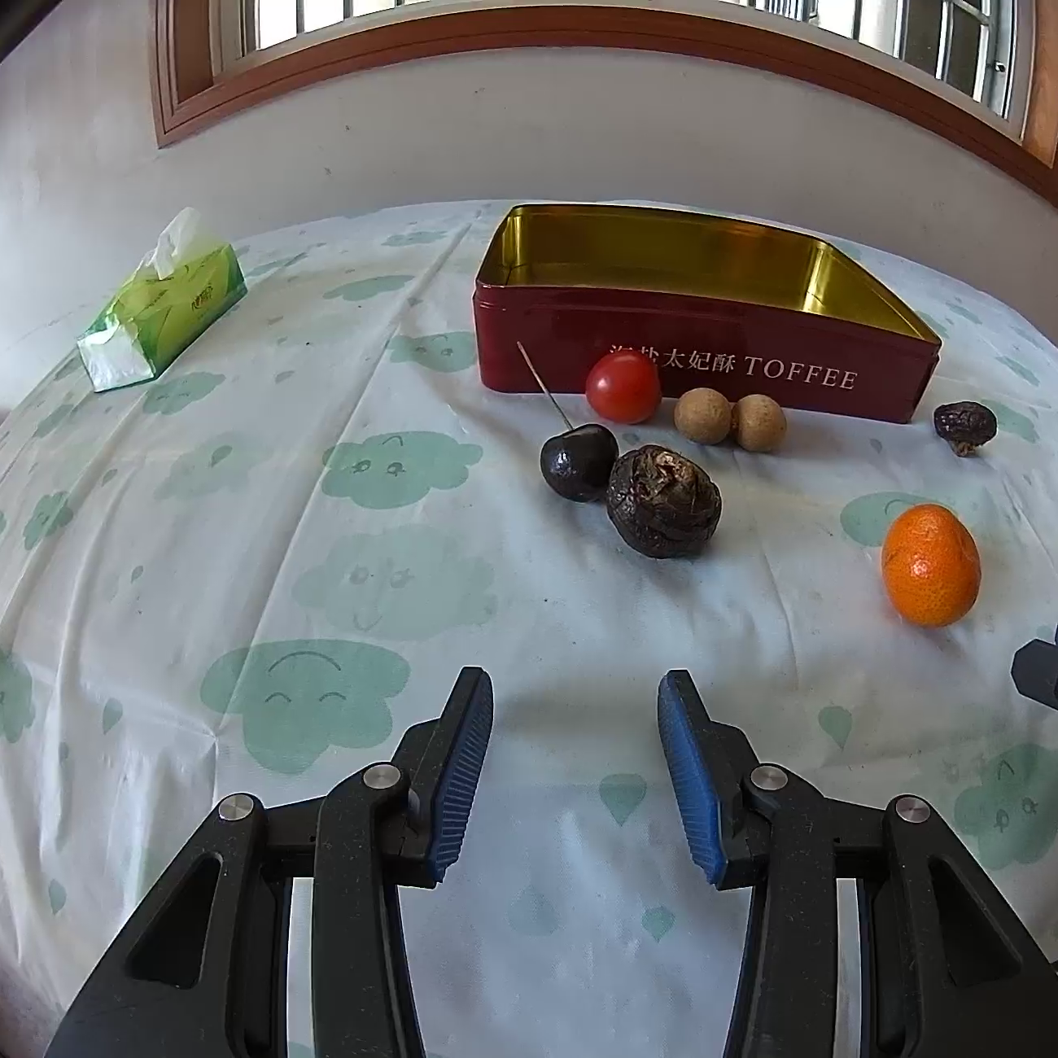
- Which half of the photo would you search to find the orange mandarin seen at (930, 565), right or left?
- Right
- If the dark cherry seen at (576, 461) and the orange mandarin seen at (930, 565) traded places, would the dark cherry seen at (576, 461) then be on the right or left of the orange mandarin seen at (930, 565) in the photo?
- Right
